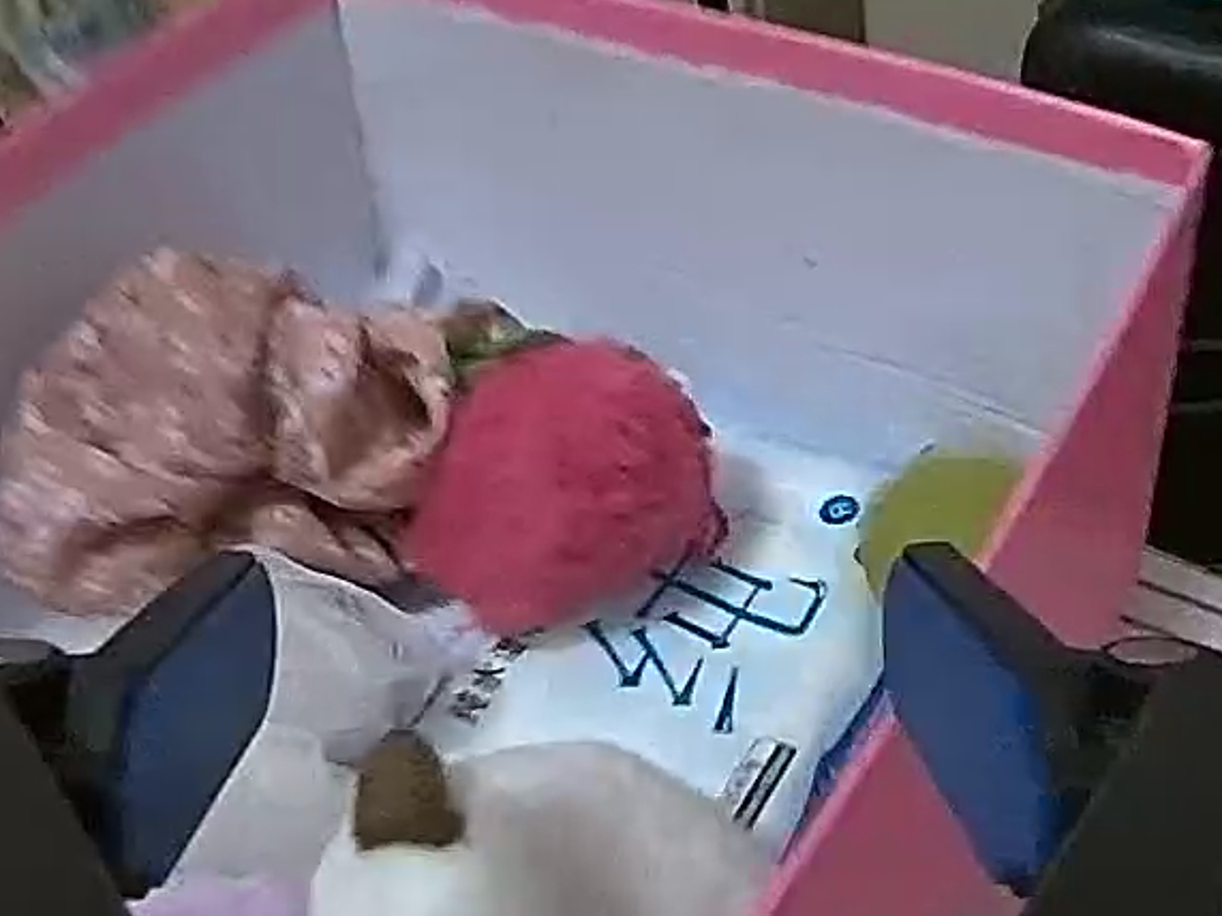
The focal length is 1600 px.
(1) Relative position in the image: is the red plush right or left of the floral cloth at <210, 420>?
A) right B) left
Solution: A
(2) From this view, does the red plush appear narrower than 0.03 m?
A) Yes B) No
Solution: B
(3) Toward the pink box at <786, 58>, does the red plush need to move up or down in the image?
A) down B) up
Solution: B
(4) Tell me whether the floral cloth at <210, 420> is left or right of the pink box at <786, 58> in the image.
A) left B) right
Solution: A
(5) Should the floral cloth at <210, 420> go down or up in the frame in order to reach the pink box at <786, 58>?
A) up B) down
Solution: A
